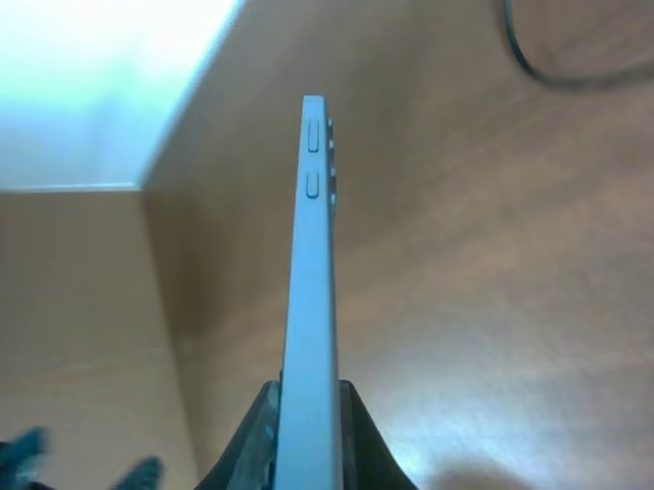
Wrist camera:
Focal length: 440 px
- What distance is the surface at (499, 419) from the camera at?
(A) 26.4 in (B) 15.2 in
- B
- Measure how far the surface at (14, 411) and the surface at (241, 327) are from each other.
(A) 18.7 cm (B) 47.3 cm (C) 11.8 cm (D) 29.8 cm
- B
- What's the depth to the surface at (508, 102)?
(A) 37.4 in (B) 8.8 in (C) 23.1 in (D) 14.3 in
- D
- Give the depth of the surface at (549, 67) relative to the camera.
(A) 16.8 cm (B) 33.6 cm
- B
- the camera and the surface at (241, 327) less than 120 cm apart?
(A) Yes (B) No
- A
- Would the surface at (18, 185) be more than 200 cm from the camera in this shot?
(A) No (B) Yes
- A
